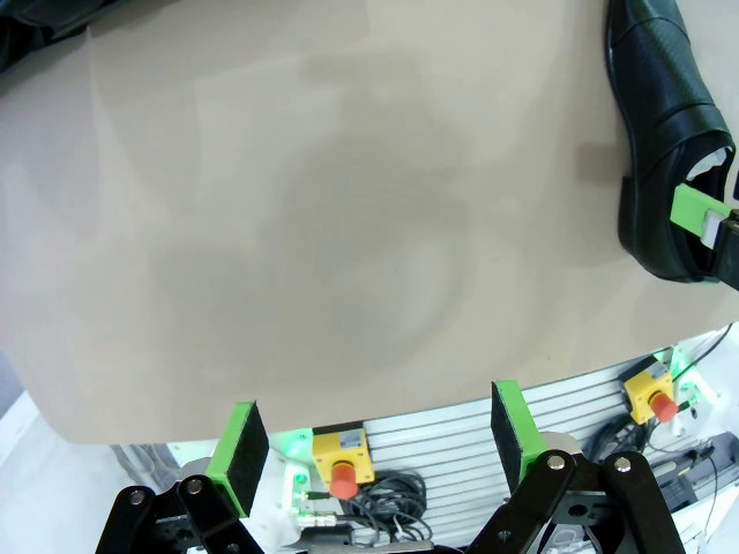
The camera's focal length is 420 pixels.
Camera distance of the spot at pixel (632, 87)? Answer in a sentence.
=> The spot at pixel (632, 87) sits 25.8 centimeters from the camera.
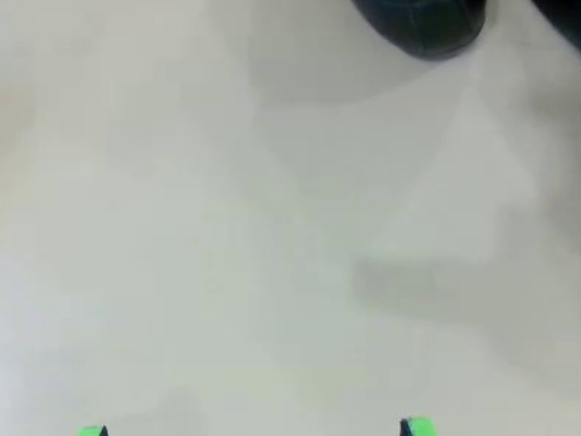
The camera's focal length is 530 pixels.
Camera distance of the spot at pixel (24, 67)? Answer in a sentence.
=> The spot at pixel (24, 67) sits 40.9 centimeters from the camera.
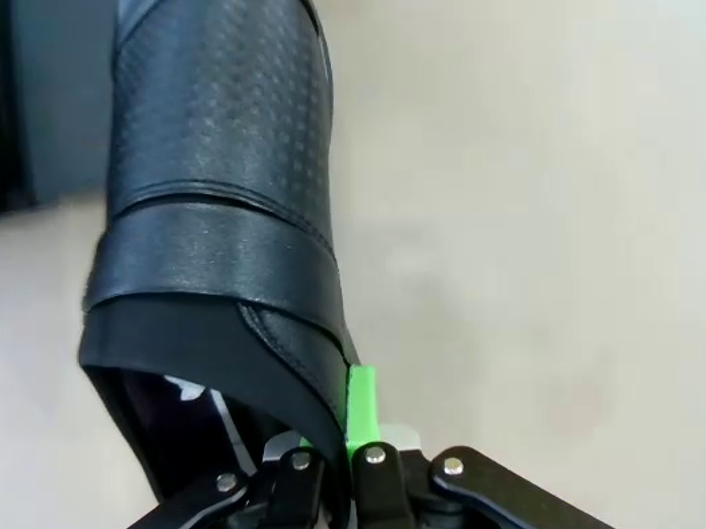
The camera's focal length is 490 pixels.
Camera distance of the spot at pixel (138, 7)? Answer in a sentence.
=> The spot at pixel (138, 7) sits 12.7 centimeters from the camera.
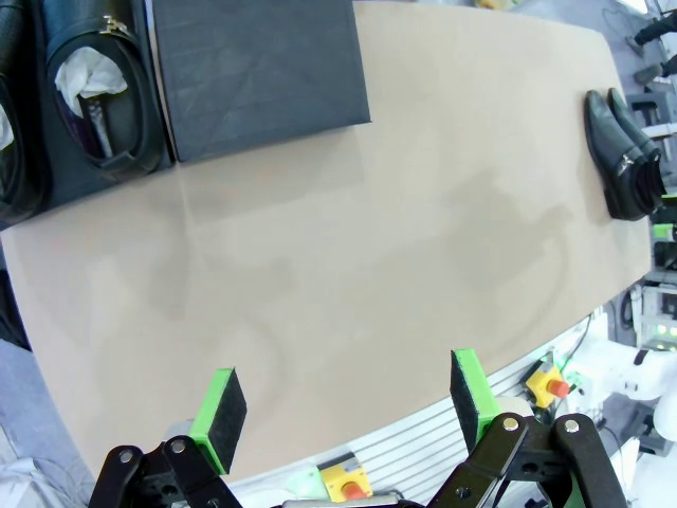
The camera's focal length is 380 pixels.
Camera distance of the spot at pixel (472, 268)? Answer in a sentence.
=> The spot at pixel (472, 268) sits 54.4 centimeters from the camera.
